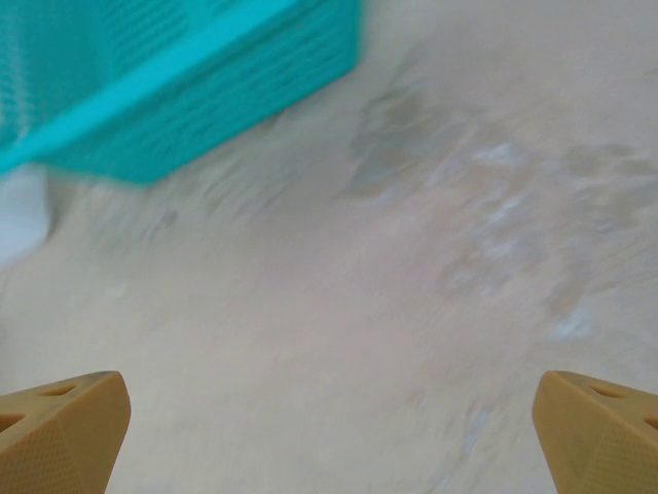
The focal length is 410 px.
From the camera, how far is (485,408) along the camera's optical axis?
201 mm

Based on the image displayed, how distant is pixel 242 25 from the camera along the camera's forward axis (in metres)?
0.179

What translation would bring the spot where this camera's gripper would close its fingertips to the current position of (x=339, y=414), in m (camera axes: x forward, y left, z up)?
(0.126, -0.007, -0.059)

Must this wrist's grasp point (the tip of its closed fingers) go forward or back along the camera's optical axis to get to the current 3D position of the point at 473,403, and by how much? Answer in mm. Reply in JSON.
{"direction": "forward", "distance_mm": 110}

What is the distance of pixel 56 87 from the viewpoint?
11.53 inches

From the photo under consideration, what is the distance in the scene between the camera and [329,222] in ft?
0.836

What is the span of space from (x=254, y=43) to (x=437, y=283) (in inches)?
6.20

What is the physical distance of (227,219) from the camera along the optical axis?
0.277 m

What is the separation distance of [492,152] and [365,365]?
0.473 feet

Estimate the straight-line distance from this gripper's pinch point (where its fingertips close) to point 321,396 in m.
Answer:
0.141

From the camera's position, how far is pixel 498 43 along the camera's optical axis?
258mm

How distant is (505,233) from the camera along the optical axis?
223mm

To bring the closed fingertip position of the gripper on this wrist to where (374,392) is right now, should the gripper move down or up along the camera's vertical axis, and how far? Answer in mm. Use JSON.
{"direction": "down", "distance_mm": 46}

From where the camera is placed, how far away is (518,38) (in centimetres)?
25.5

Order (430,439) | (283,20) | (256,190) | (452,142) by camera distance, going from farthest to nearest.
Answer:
(256,190), (452,142), (430,439), (283,20)

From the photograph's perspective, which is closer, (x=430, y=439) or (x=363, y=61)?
(x=430, y=439)

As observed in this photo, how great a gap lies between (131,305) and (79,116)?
137 millimetres

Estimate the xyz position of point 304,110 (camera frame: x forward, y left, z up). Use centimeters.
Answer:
(28.5, 1.5, 9.4)

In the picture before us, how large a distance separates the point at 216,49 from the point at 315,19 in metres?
0.058

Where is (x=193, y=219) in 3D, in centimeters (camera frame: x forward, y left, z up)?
(28.5, 9.3, 1.7)

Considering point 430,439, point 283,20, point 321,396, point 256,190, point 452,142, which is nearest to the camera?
point 283,20

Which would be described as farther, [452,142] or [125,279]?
[125,279]

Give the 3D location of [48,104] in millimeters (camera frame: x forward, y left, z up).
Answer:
(279, 193, 97)

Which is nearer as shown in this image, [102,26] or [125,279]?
[125,279]

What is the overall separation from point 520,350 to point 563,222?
0.072 m

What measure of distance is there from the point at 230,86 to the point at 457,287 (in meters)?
0.169

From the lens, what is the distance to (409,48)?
0.275 meters
